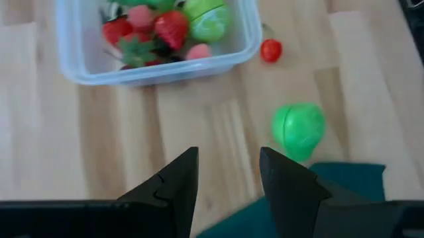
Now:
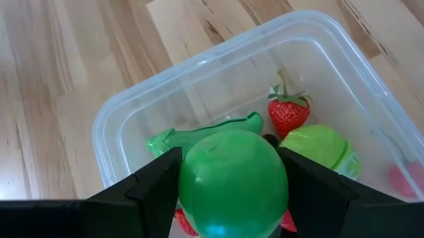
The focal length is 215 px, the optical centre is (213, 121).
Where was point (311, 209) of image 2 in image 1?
on the gripper
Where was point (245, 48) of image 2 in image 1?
out of view
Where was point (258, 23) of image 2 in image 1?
out of view
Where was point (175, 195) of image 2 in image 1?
on the gripper
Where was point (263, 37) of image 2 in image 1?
out of view
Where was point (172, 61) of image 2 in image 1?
out of view
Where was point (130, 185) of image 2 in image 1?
on the gripper
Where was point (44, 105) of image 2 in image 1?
out of view
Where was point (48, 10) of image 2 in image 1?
out of view
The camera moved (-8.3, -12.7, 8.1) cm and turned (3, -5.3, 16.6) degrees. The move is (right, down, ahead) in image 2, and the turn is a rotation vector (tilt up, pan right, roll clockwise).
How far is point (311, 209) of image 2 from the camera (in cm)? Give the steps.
Same point in image 1: it moves with the camera, so can't triangulate
Depth by eye: about 7.5 cm
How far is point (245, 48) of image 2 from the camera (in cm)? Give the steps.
Same point in image 1: out of view, so can't triangulate
Depth by eye: about 21.1 cm
